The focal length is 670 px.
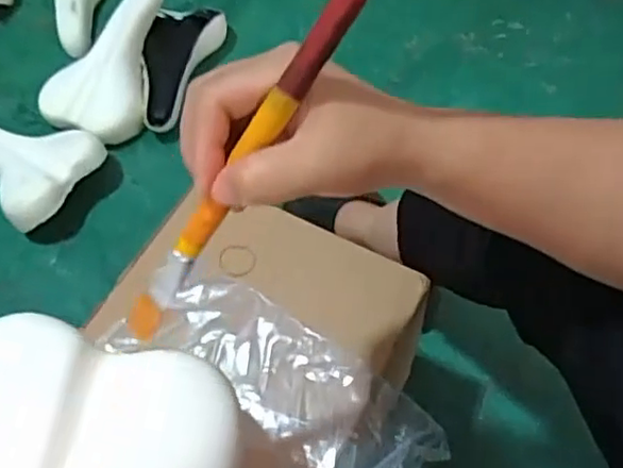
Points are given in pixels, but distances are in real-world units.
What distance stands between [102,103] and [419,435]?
69.0cm

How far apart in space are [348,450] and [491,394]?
0.317 m

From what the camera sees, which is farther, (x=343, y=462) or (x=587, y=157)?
(x=343, y=462)

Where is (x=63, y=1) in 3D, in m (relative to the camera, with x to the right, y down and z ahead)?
(-0.431, -0.403, 1.128)

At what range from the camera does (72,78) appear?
977 mm

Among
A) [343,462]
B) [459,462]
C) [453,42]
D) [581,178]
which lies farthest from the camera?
[453,42]

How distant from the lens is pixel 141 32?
40.04 inches

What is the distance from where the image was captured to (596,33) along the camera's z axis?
3.538 ft

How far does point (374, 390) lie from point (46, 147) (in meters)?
0.606

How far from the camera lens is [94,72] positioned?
97.9 cm

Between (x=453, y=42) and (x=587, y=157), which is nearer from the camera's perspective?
(x=587, y=157)

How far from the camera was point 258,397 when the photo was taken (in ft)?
1.761

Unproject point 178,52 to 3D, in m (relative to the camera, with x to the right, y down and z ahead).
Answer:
(-0.218, -0.295, 1.069)

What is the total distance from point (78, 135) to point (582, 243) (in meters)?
0.737

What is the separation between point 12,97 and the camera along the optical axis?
1.058 meters

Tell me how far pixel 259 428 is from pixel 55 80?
2.216ft

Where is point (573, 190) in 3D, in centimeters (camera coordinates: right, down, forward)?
(12.6, -2.1, 32.6)

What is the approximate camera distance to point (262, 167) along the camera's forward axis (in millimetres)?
294

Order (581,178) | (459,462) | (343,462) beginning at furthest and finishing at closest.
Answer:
(459,462) > (343,462) > (581,178)

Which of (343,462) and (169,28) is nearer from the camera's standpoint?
(343,462)

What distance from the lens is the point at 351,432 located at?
523mm

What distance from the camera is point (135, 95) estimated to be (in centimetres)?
98.1

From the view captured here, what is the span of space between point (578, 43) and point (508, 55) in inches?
4.48
